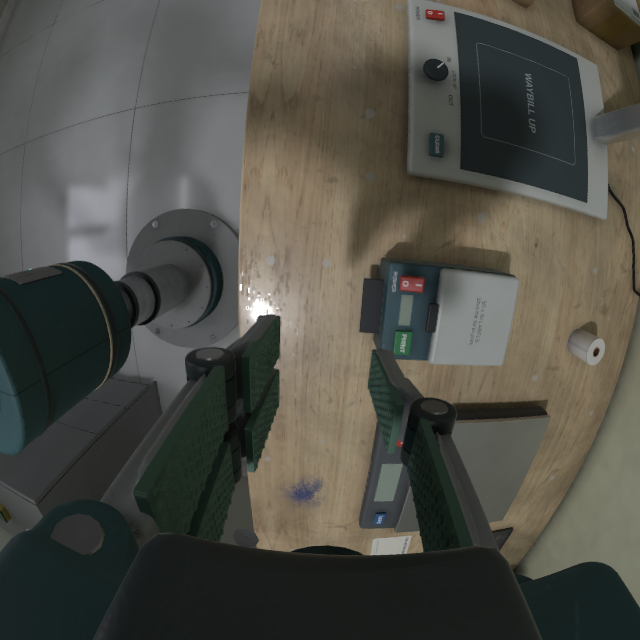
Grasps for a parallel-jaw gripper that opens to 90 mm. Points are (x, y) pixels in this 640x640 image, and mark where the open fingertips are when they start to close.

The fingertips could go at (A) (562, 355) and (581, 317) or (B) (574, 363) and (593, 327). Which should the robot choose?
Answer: B

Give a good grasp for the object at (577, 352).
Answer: [[575, 363], [592, 326]]

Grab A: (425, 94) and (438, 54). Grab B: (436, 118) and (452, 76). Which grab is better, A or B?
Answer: A

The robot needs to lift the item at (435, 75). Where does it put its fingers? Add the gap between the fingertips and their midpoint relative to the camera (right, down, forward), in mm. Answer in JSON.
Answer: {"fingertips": [[414, 62], [450, 85]], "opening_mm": 53, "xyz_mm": [139, -302, 298]}

